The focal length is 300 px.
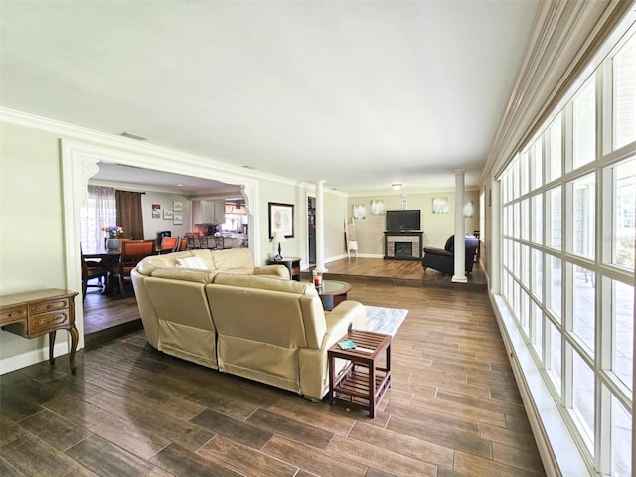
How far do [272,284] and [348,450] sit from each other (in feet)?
3.67

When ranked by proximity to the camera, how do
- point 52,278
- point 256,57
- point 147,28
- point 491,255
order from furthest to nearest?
1. point 491,255
2. point 52,278
3. point 256,57
4. point 147,28

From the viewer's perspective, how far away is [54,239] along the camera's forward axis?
3.04 m

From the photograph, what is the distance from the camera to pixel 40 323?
2.56 m

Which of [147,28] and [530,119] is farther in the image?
[530,119]

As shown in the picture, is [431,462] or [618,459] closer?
[618,459]

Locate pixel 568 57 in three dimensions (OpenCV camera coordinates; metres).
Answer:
(1.08, -0.78, 1.31)

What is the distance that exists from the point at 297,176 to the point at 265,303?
479cm

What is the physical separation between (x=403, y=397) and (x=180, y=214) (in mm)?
9075

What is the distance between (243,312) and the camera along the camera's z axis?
2.31 metres

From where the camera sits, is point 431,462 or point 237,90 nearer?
point 431,462

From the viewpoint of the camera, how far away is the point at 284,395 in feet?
7.66

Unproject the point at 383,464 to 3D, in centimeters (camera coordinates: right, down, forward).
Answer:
(35, 122, 164)

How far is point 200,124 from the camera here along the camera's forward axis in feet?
10.2

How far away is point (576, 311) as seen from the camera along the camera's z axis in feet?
4.99

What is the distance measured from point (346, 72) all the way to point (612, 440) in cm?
231

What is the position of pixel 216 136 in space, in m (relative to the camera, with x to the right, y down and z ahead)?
(-1.19, -1.19, 3.54)

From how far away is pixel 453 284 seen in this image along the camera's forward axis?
19.5 feet

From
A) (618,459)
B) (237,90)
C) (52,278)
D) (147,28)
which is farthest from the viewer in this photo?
(52,278)

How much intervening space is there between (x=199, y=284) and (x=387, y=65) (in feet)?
6.99

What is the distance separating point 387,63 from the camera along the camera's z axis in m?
1.96

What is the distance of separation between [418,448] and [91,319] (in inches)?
160

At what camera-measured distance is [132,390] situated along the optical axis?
7.95 ft
